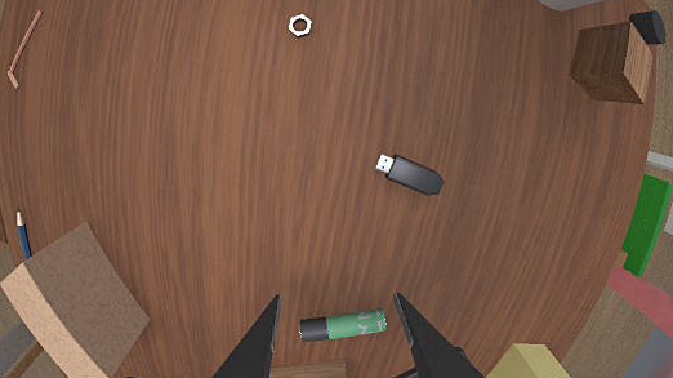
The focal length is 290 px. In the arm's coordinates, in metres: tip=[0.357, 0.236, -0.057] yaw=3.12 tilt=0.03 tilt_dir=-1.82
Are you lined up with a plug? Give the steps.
Plug: pixel (410, 174)
Spot straight below the gripper: (336, 278)
Error right in the picture ≈ 0.036 m
Error up in the picture ≈ 0.062 m
Picture right, in the arm's axes = (cos(yaw), sin(yaw)) = (cos(3.12), sin(3.12)) = (-1.000, 0.022)
Picture up, in the arm's axes = (-sin(yaw), cos(yaw)) = (-0.022, -1.000)
Move = error right × picture right + error up × picture up = 0.036 × (-1.000, 0.022) + 0.062 × (-0.022, -1.000) = (-0.037, -0.061) m
Target = tip + move = (0.357, 0.236) + (-0.037, -0.061) = (0.320, 0.175) m
Distance to move = √((-0.037)² + (-0.061)²) = 0.071 m
Lined up (within 0.02 m)? 0.071 ≥ 0.02, so no
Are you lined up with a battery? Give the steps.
Battery: pixel (342, 325)
Spot straight below the gripper: (336, 278)
Error right in the picture ≈ 0.004 m
Error up in the picture ≈ -0.025 m
Picture right, in the arm's axes = (cos(yaw), sin(yaw)) = (cos(3.12), sin(3.12)) = (-1.000, 0.022)
Picture up, in the arm's axes = (-sin(yaw), cos(yaw)) = (-0.022, -1.000)
Move = error right × picture right + error up × picture up = 0.004 × (-1.000, 0.022) + (-0.025) × (-0.022, -1.000) = (-0.003, 0.025) m
Target = tip + move = (0.357, 0.236) + (-0.003, 0.025) = (0.354, 0.261) m
Distance to move = √((-0.003)² + 0.025²) = 0.025 m
Lined up (within 0.02 m)? 0.025 ≥ 0.02, so no
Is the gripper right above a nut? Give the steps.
Nut: pixel (299, 19)
Spot straight below the gripper: (336, 278)
Error right in the picture ≈ -0.019 m
Error up in the picture ≈ 0.136 m
Picture right, in the arm's axes = (cos(yaw), sin(yaw)) = (cos(3.12), sin(3.12)) = (-1.000, 0.022)
Picture up, in the arm's axes = (-sin(yaw), cos(yaw)) = (-0.022, -1.000)
Move = error right × picture right + error up × picture up = -0.019 × (-1.000, 0.022) + 0.136 × (-0.022, -1.000) = (0.016, -0.136) m
Target = tip + move = (0.357, 0.236) + (0.016, -0.136) = (0.373, 0.100) m
Distance to move = √(0.016² + (-0.136)²) = 0.137 m
Lined up (within 0.02 m)? 0.137 ≥ 0.02, so no
